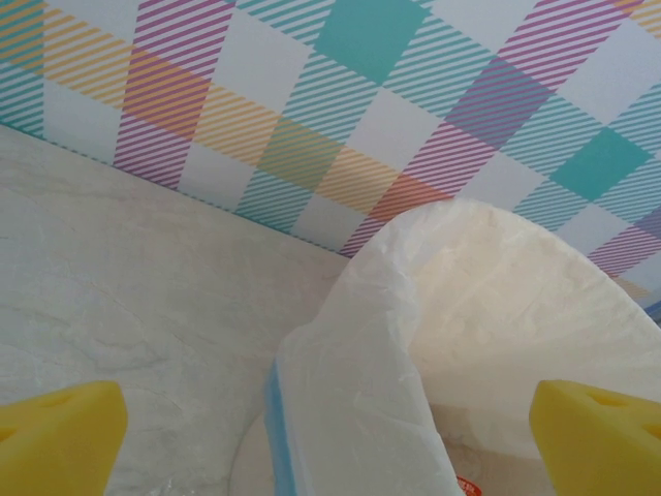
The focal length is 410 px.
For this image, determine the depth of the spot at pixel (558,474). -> 8.5 cm
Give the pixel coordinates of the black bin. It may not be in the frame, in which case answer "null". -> null
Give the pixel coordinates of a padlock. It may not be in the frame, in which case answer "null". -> null
